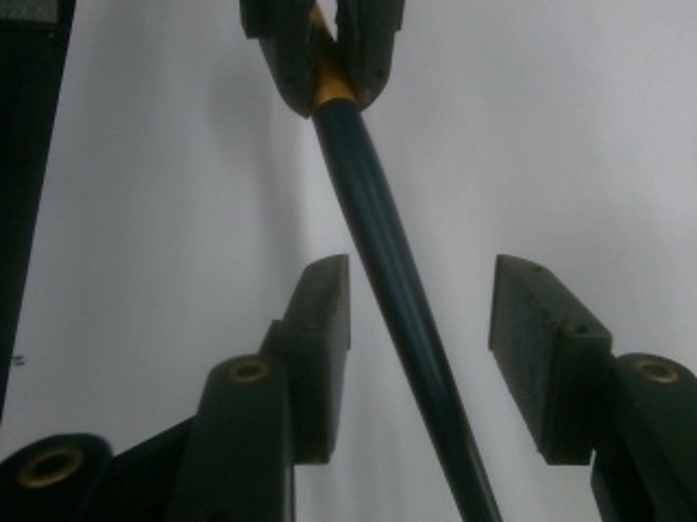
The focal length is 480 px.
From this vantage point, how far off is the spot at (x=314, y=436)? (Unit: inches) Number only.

3.0

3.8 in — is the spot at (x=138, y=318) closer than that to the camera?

Nope.

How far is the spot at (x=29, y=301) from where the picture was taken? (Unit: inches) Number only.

5.6

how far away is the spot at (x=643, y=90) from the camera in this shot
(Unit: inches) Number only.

8.5

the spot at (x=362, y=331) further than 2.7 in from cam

Yep.

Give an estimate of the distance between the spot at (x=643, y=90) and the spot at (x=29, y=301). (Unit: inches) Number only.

10.3

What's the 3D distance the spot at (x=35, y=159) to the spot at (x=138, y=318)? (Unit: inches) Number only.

2.6

